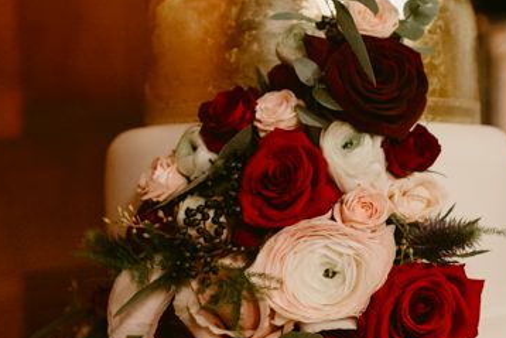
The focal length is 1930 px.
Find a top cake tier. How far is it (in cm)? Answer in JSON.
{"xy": [248, 33], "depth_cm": 103.3}
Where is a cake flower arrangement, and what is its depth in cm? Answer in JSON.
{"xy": [279, 214], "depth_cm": 95.8}
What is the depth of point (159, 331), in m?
0.977
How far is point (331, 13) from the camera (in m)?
1.029
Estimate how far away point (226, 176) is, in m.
0.989
